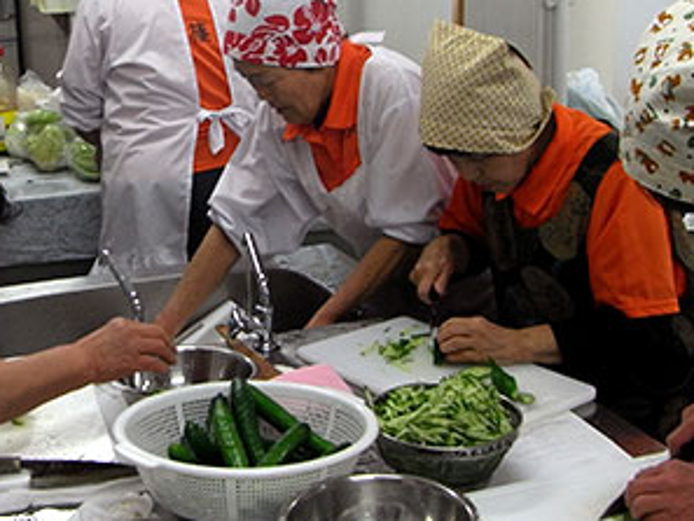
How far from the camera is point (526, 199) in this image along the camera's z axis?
2.37 metres

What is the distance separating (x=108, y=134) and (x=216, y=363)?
1791 mm

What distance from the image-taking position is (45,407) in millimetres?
2164

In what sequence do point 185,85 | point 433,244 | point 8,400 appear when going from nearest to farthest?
point 8,400 → point 433,244 → point 185,85

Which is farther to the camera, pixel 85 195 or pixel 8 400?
pixel 85 195

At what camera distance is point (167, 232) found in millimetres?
3856

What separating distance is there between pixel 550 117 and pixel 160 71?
1734 mm

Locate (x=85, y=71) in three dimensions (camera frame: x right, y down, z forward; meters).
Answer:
(-0.88, -0.63, 3.80)

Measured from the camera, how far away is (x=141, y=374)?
7.45 ft

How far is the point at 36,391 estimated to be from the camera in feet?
6.39

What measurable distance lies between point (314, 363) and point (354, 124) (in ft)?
2.14

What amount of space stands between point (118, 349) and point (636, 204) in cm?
102

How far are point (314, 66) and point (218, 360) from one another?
2.50 ft

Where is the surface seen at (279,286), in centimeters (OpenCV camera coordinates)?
(-19, 7, 312)

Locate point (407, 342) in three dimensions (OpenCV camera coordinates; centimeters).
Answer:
(13, 17, 239)

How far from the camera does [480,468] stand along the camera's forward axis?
1.81 meters

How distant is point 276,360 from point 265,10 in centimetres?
79

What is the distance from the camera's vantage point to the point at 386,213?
107 inches

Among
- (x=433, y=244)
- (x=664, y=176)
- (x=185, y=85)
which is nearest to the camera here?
(x=664, y=176)

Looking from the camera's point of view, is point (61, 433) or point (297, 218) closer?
point (61, 433)

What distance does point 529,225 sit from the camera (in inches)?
94.6

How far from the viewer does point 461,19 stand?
13.5 ft

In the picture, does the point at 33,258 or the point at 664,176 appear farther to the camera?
the point at 33,258
